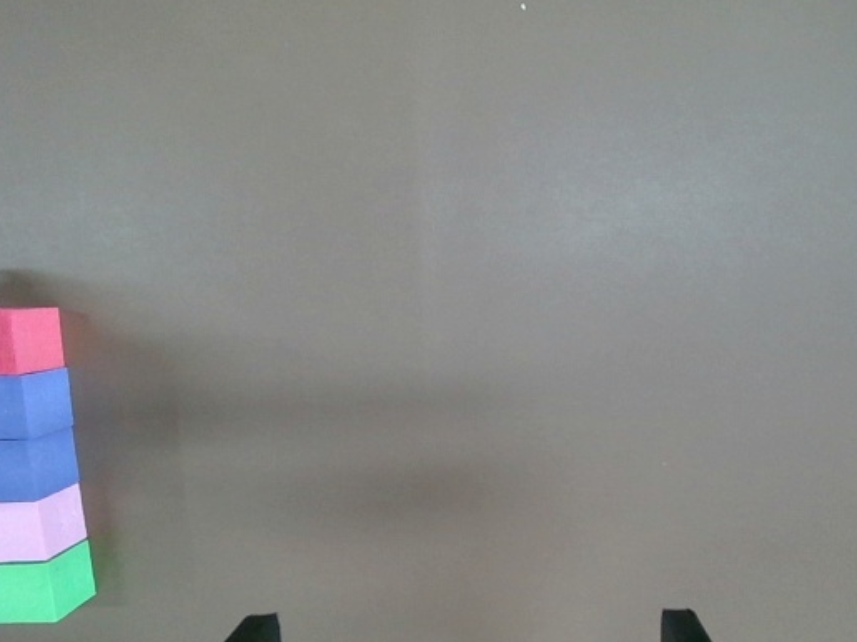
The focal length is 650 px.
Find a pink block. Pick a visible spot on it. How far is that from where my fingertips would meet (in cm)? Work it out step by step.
Where the fingertips would meet: pixel (472, 622), depth: about 16.4 cm
Pink block: pixel (17, 531), depth: about 60.3 cm
Forward = object depth - fingertip depth = 60.3 - 16.4 = 43.9 cm
Right of the fingertips: about -46.0 cm
Down from the fingertips: about 7.5 cm
Straight-line distance = sqrt(forward^2 + right^2 + down^2) = sqrt(43.9^2 + (-46.0)^2 + 7.5^2) = 64.0 cm
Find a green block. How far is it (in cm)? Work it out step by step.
Position in the image: (29, 592)
Opposite edges: (37, 562), (51, 621)
Apparent size = sqrt((51 - 37)^2 + (621 - 562)^2) = 61 px
Actual size: about 6.0 cm
Distance from the camera = focal length * actual size / apparent size = 650 * 6.0 / 61 = 63.9 cm
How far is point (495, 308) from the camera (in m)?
0.627
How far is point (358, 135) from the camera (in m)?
0.602
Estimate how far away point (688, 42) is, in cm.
58.5
